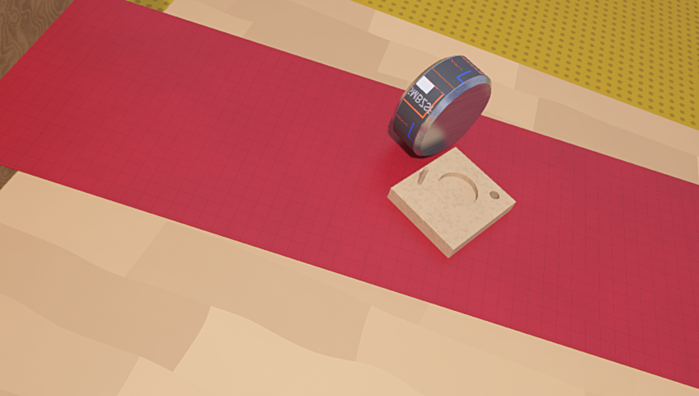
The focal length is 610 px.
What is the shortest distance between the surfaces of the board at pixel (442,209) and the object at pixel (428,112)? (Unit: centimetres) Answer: 0.7
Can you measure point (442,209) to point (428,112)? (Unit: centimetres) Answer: 7.6
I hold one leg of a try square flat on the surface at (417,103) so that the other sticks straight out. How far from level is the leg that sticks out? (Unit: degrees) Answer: 30
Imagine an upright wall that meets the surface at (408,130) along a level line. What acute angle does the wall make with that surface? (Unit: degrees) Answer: 4
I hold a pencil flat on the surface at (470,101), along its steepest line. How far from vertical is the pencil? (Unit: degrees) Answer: 0
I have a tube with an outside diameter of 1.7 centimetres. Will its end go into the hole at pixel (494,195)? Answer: No.
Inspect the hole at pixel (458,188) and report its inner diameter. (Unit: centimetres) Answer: 3.4
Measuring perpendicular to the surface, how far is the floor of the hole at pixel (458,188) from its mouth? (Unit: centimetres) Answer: 0.6
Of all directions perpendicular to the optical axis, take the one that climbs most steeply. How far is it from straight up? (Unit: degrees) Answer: 52
